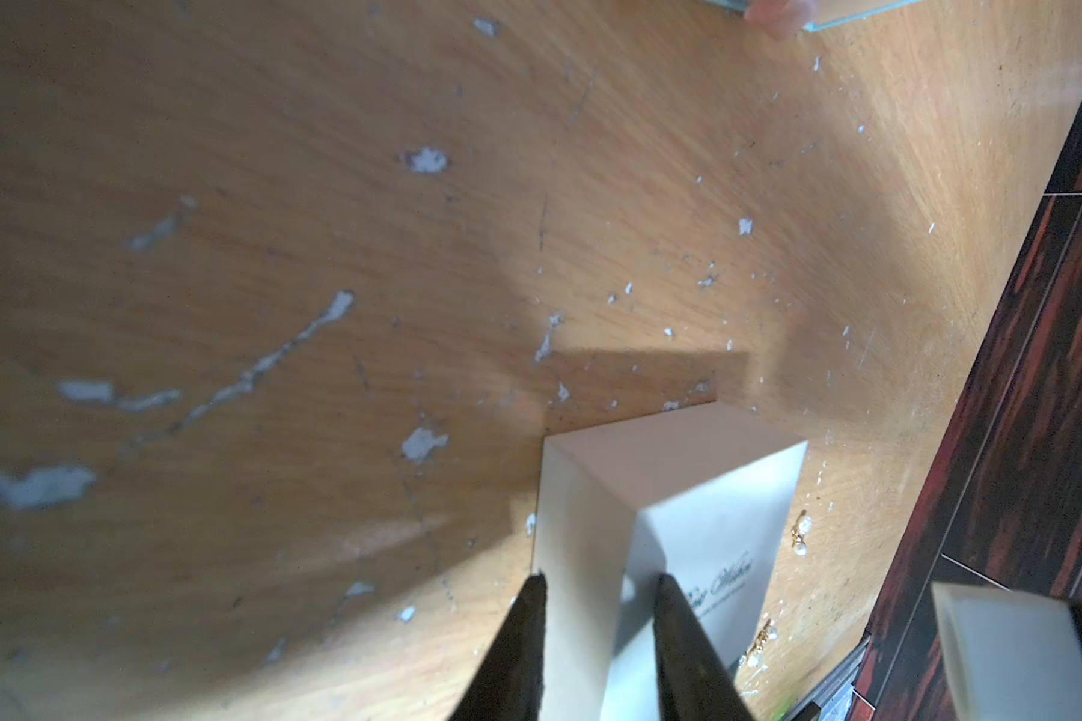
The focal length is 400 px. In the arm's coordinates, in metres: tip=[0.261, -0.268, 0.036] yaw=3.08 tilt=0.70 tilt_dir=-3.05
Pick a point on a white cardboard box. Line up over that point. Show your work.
White cardboard box: at (667, 491)
Spot straight below the gripper: (586, 590)
Offset right in the image ~ 0.016 m
Offset up in the image ~ 0.024 m
Image right, in the arm's axes = (cos(yaw), sin(yaw)) = (cos(3.08), sin(3.08)) = (-0.998, 0.062)
Image up, in the arm's axes = (-sin(yaw), cos(yaw)) = (-0.062, -0.998)
Move = offset right * image right + offset up * image up = 0.016 * (-0.998, 0.062) + 0.024 * (-0.062, -0.998) = (-0.017, -0.023) m
Goal = tip + move = (0.261, -0.268) + (-0.017, -0.023) = (0.244, -0.291) m
Distance to move = sqrt((-0.017)**2 + (-0.023)**2) = 0.029 m
Lined up to begin with (within 0.02 m)? 0.029 >= 0.02, so no
